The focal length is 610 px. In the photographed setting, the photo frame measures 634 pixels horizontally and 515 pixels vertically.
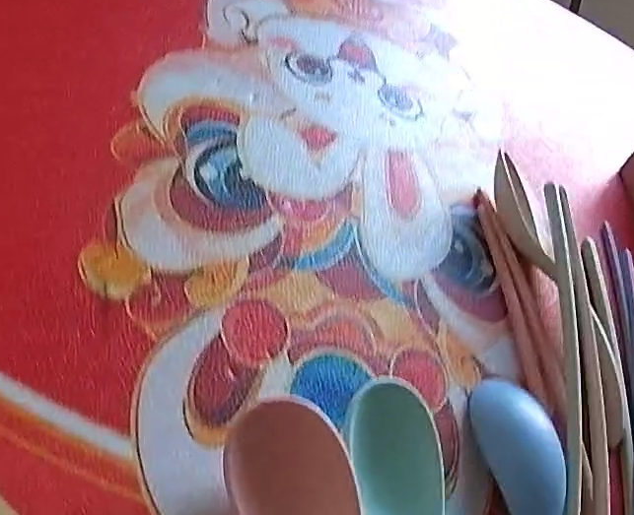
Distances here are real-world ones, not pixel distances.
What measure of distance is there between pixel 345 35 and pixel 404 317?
20.3cm

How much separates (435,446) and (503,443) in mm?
31

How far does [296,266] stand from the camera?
0.237 meters

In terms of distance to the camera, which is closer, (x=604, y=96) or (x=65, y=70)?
(x=65, y=70)

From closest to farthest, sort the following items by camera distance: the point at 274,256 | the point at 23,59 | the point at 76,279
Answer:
the point at 76,279 → the point at 274,256 → the point at 23,59

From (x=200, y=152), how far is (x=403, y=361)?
12.3cm

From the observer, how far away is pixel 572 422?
0.710ft

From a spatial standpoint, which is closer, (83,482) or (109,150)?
(83,482)

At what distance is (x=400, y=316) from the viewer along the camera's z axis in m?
0.241

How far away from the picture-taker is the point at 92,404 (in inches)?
6.93

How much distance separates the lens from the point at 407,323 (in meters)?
0.240

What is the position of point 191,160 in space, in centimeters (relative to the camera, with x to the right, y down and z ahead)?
(-5.2, -4.2, 25.5)

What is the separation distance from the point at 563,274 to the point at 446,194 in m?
0.073

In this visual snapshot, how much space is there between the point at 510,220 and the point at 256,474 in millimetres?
178

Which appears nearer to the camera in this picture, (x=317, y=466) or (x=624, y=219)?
(x=317, y=466)

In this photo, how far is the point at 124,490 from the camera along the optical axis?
0.537 feet

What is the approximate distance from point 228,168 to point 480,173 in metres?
0.141

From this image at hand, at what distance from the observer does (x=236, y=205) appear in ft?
0.808

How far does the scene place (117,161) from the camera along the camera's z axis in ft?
0.789

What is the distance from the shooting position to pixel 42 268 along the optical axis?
0.653 feet

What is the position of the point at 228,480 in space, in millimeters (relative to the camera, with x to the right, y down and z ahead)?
(-24, 64, 165)

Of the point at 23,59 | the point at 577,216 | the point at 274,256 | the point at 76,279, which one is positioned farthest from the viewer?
the point at 577,216

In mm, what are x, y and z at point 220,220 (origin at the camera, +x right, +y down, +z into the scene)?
(-38, -15, 239)
